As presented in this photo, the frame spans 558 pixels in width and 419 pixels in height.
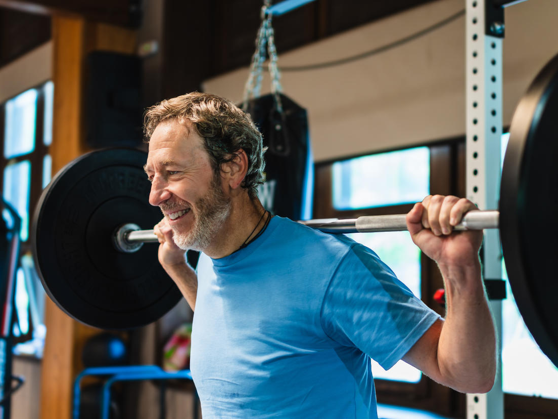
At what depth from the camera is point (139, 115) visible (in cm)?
463

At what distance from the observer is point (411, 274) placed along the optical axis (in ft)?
10.5

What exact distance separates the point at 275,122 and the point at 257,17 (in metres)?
1.90

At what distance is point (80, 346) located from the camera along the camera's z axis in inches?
177

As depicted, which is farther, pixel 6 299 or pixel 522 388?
pixel 6 299

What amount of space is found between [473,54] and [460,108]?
1.23 meters

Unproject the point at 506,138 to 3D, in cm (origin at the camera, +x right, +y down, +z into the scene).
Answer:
(103, -32, 284)

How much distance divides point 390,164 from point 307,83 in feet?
2.69

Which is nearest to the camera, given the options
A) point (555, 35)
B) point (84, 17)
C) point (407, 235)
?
point (555, 35)

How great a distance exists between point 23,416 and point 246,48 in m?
3.88

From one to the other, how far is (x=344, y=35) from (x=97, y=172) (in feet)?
6.84

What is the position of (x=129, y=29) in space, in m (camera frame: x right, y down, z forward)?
(-1.15, -1.39, 4.90)

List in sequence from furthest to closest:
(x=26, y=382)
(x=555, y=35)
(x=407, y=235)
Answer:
1. (x=26, y=382)
2. (x=407, y=235)
3. (x=555, y=35)

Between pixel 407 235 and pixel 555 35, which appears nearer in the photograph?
pixel 555 35

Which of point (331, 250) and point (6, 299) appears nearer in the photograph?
point (331, 250)

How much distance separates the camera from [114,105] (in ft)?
14.9

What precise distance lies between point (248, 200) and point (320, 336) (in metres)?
0.40

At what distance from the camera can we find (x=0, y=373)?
3766 millimetres

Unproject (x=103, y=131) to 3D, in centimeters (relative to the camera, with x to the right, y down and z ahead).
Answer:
(-124, -55, 448)

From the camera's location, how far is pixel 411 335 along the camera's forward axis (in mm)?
1082

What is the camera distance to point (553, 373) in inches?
103

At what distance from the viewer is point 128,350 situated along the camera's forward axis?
4.70m

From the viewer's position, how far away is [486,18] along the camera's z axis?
167cm
